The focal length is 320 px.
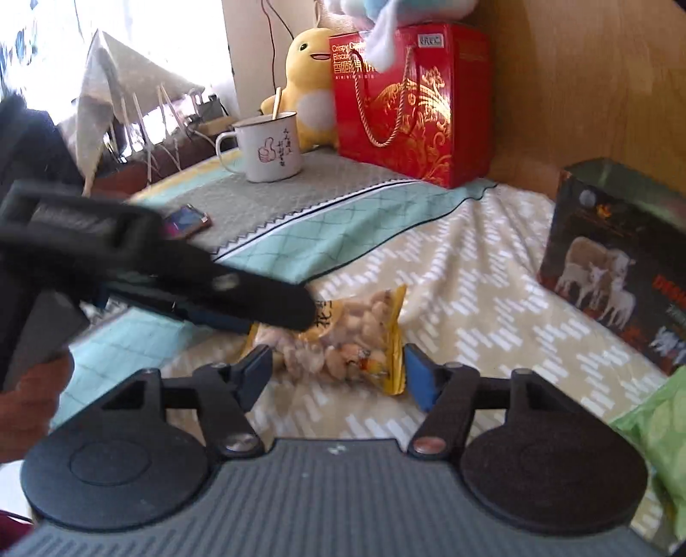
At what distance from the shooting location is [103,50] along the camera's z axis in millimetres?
456

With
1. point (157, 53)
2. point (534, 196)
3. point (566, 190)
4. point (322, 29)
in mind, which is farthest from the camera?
point (157, 53)

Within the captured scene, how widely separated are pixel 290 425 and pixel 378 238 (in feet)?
0.566

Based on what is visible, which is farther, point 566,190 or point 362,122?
point 362,122

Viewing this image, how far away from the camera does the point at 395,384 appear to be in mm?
143

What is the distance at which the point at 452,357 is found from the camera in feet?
0.521

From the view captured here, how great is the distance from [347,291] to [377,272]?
0.091ft

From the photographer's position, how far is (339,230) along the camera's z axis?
10.53 inches

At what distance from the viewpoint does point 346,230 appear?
263 mm

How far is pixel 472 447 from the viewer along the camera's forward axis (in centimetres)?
5.2

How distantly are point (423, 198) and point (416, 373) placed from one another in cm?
25.0

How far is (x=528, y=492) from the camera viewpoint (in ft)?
0.121

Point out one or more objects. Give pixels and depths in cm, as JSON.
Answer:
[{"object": "phone", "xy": [184, 221], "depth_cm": 33.1}, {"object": "white mug", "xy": [267, 148], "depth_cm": 38.7}, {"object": "yellow plush toy", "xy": [306, 82], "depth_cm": 43.0}]

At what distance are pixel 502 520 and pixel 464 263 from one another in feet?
0.670

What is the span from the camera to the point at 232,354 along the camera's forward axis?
0.574ft

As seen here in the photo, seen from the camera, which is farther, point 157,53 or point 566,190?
point 157,53

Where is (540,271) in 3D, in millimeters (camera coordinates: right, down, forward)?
(149, -2, 196)

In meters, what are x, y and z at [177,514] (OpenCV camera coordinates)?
(-0.025, 0.038, 0.035)
